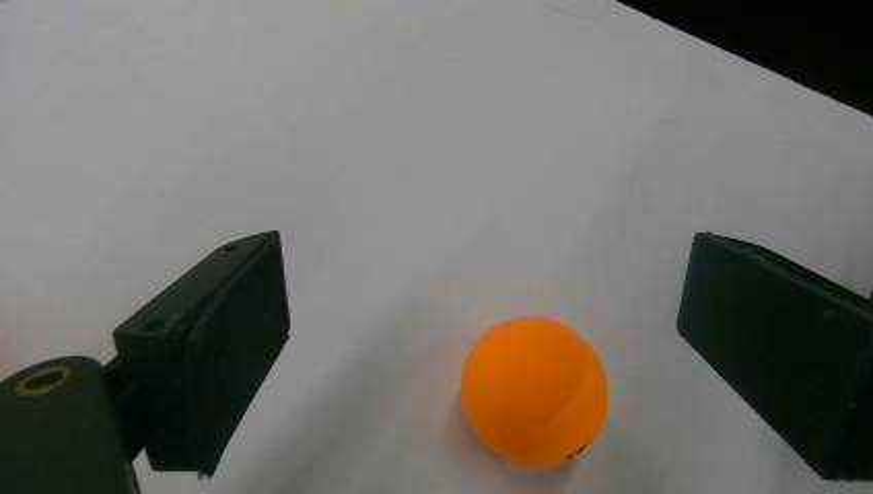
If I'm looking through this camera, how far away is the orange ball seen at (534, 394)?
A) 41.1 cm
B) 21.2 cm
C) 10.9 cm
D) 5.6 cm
C

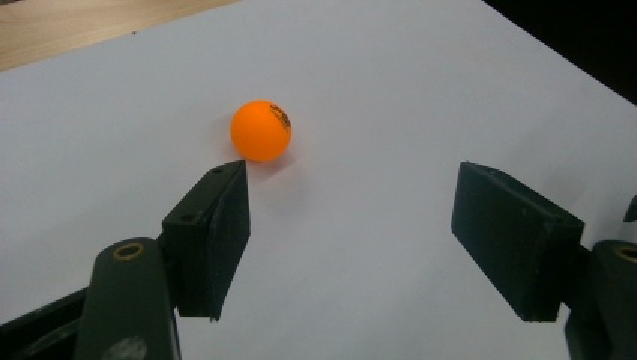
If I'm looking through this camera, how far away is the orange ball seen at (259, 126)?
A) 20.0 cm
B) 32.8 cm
A

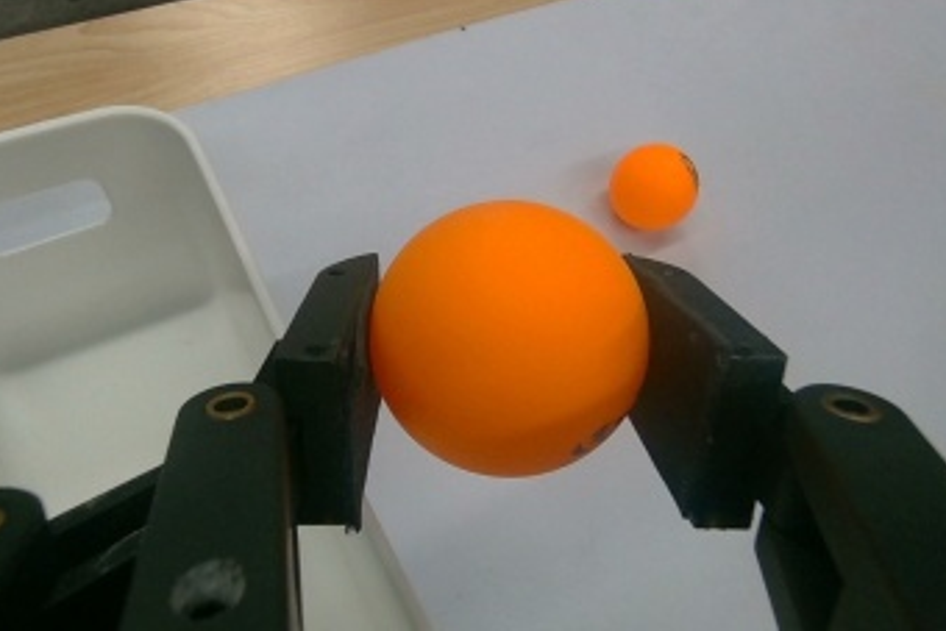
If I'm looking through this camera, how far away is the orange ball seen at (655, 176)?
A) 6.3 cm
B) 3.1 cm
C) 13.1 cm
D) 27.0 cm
D

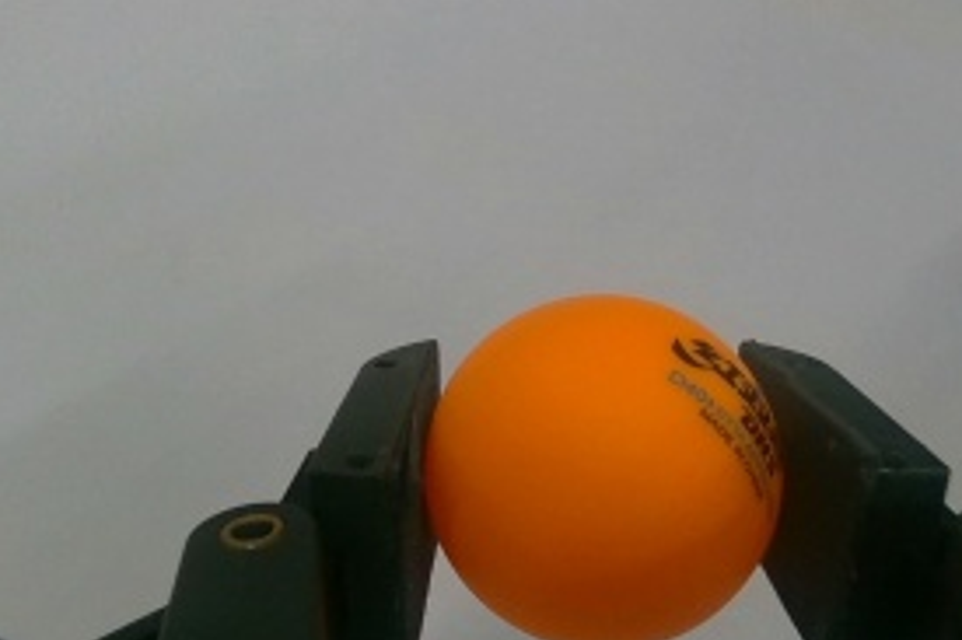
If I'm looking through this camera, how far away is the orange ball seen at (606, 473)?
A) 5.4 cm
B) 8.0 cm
B

